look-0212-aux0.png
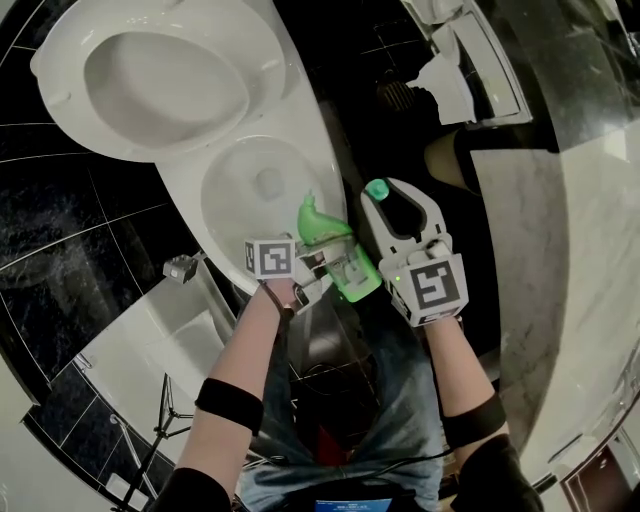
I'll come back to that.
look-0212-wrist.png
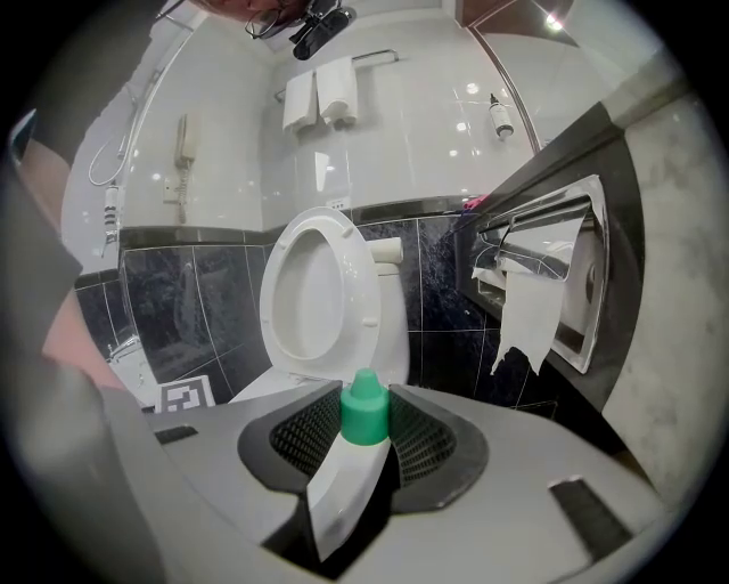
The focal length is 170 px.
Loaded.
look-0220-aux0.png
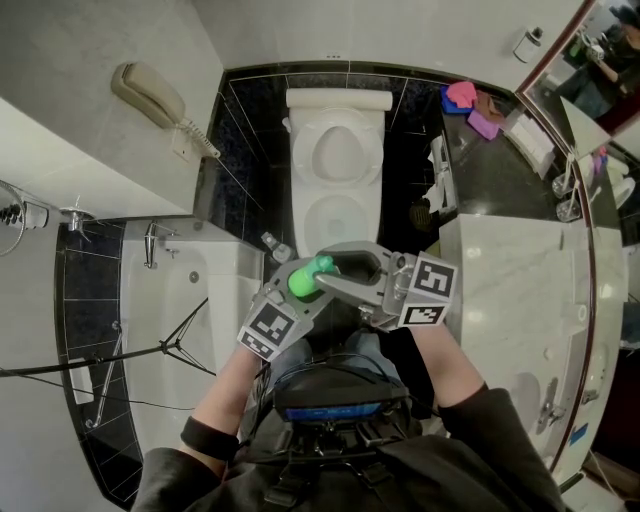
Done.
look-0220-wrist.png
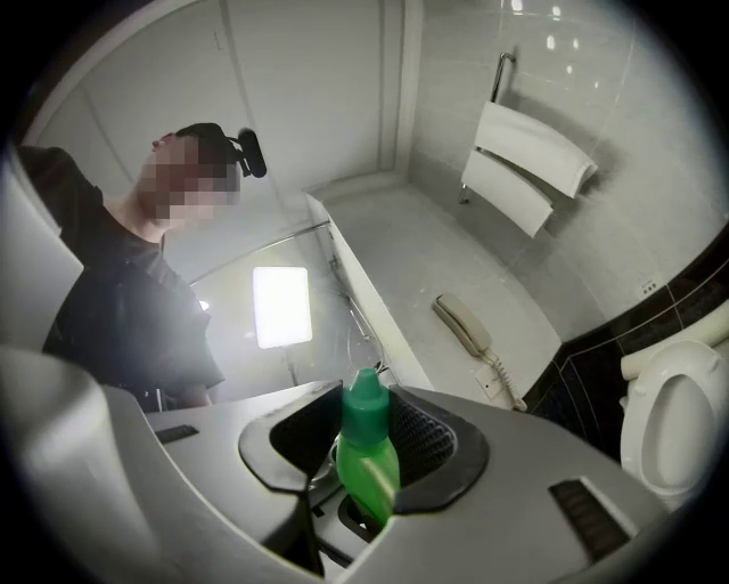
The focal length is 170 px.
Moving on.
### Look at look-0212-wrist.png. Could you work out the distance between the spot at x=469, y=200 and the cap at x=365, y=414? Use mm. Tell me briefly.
Around 644 millimetres, point to point.

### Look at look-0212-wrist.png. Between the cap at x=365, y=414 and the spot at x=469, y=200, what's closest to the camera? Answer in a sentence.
The cap at x=365, y=414 is the nearer one.

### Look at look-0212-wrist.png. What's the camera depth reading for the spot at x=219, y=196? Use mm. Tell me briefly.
492 millimetres, roughly.

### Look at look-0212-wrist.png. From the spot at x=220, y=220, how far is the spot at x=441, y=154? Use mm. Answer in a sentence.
They're about 843 millimetres apart.

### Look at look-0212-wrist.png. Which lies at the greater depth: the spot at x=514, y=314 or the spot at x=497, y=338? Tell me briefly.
Probably the spot at x=497, y=338.

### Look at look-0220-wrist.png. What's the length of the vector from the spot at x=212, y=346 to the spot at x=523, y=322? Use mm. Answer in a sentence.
They're about 2110 millimetres apart.

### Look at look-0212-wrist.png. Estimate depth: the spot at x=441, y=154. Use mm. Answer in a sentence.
I'd say 471 millimetres.

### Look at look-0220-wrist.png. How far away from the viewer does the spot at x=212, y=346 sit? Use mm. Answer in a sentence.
The spot at x=212, y=346 sits about 1197 millimetres away.

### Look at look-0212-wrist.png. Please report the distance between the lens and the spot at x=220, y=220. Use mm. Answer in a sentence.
I'd estimate 513 millimetres.

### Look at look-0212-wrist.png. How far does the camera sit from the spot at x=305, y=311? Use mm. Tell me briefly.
Somewhere near 451 millimetres.

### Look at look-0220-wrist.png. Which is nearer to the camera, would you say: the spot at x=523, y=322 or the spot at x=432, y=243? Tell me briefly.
the spot at x=523, y=322

